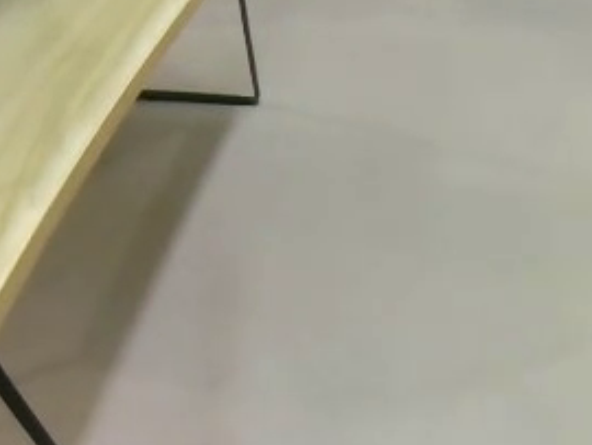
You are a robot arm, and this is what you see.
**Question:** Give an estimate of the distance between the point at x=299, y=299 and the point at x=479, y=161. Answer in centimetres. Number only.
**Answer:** 20

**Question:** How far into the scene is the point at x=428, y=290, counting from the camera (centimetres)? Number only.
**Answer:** 56

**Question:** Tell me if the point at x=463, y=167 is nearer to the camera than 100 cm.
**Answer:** Yes

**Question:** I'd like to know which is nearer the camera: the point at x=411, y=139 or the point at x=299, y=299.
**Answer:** point at x=299, y=299

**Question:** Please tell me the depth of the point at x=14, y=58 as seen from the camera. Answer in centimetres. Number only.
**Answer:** 55

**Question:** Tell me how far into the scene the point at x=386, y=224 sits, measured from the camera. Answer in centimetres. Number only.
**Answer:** 61

